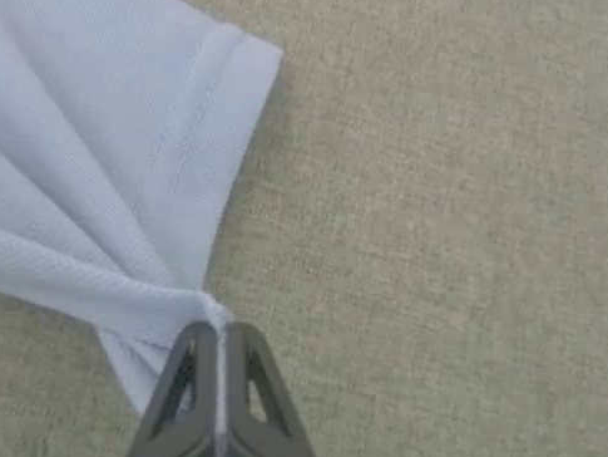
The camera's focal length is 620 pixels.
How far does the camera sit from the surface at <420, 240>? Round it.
7 in
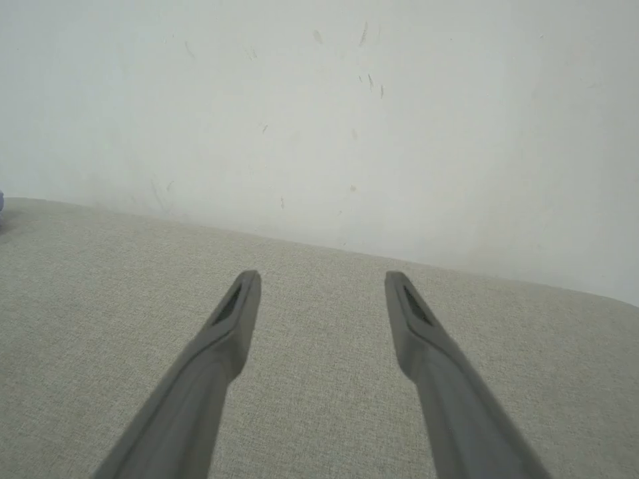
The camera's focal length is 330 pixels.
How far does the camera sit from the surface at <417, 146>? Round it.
20 in
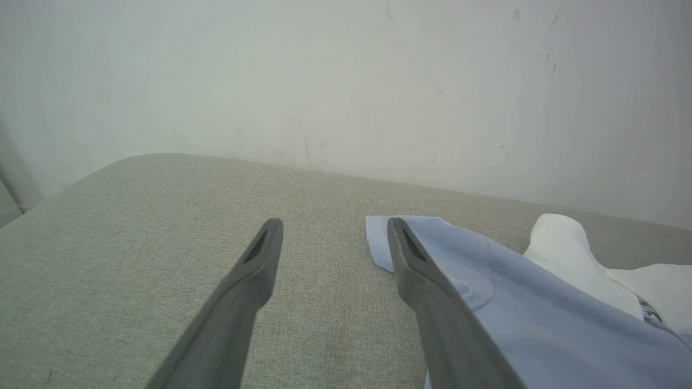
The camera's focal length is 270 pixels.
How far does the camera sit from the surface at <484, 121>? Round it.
20 in
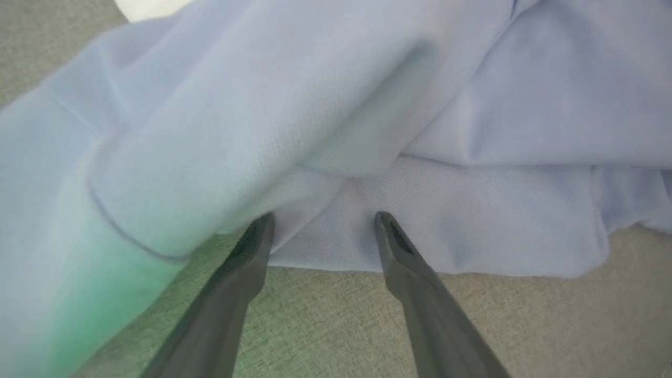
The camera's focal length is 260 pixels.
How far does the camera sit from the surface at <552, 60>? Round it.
4 in
